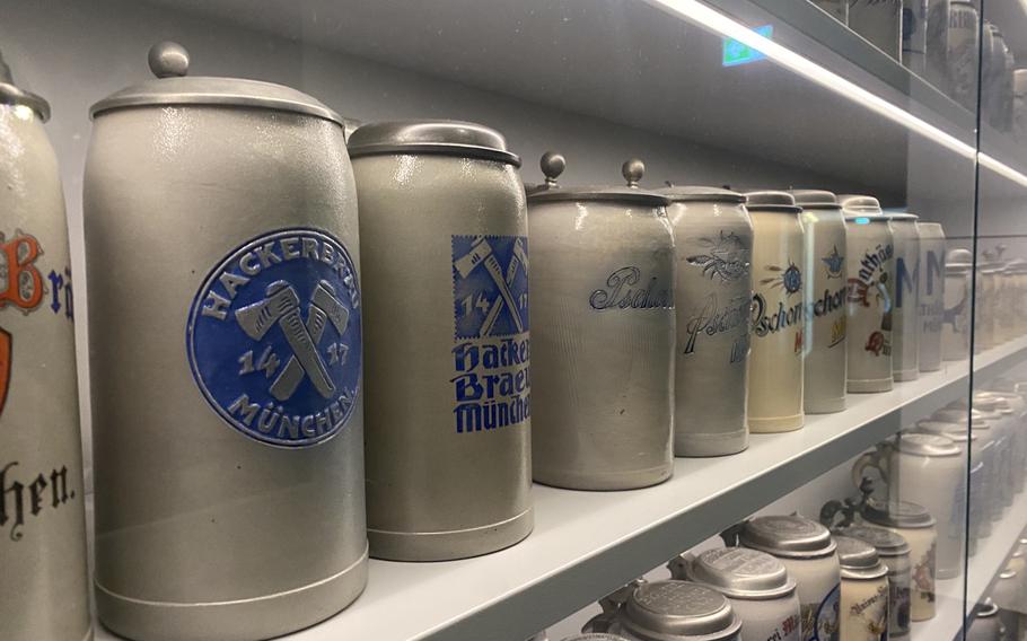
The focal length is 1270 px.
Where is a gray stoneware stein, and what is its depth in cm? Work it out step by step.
Pixel: (445, 337)
Edges: (435, 121), (451, 558)
Apparent size = sqrt((451 - 435)^2 + (558 - 121)^2) = 437 px
True size ≈ 21.5 cm
Depth = focal length * true size / apparent size = 1270 * 21.5 / 437 = 62.5 cm
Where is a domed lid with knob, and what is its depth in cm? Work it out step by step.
Pixel: (207, 89)
Edges: (96, 103), (340, 116)
Apparent size = sqrt((340 - 96)^2 + (116 - 103)^2) = 244 px
True size ≈ 10.2 cm
Depth = focal length * true size / apparent size = 1270 * 10.2 / 244 = 53.1 cm
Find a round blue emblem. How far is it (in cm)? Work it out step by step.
Pixel: (279, 336)
Edges: (277, 445), (283, 230)
Apparent size = sqrt((283 - 277)^2 + (445 - 230)^2) = 215 px
True size ≈ 9.0 cm
Depth = focal length * true size / apparent size = 1270 * 9.0 / 215 = 53.2 cm
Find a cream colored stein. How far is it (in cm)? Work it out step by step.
Pixel: (775, 313)
Edges: (775, 430), (778, 193)
Apparent size = sqrt((778 - 775)^2 + (430 - 193)^2) = 237 px
True size ≈ 17.6 cm
Depth = focal length * true size / apparent size = 1270 * 17.6 / 237 = 94.3 cm
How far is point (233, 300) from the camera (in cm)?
52.4
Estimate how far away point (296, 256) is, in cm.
53.7
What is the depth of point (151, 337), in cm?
52.3
